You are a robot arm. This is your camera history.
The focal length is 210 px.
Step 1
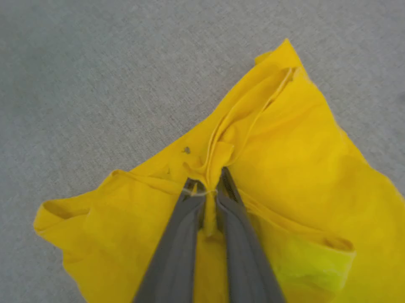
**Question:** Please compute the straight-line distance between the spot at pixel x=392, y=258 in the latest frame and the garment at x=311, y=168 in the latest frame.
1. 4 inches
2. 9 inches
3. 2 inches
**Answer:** 3. 2 inches

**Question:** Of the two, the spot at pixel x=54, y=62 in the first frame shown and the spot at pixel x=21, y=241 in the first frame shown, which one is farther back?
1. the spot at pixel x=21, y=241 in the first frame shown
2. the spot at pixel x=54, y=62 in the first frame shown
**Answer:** 2. the spot at pixel x=54, y=62 in the first frame shown

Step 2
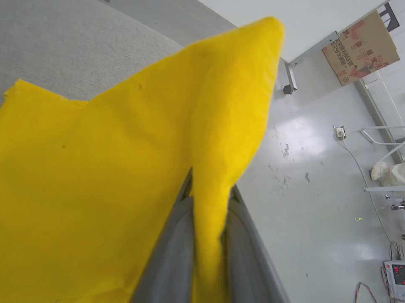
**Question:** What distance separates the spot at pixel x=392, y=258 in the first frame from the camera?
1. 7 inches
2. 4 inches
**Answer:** 2. 4 inches

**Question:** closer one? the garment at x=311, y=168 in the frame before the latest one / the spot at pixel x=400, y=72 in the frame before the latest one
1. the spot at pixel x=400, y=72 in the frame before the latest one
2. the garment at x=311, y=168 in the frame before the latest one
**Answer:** 2. the garment at x=311, y=168 in the frame before the latest one

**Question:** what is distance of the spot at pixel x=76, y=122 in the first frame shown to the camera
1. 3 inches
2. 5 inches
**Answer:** 2. 5 inches

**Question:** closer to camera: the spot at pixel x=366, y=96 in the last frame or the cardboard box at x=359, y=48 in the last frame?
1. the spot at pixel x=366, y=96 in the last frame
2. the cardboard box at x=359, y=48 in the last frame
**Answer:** 2. the cardboard box at x=359, y=48 in the last frame

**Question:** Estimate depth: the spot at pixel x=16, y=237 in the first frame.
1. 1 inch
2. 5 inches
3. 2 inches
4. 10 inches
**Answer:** 2. 5 inches

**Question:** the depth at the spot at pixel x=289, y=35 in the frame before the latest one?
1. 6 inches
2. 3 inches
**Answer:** 1. 6 inches

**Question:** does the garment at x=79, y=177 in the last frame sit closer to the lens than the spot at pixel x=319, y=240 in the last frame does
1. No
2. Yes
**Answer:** 2. Yes

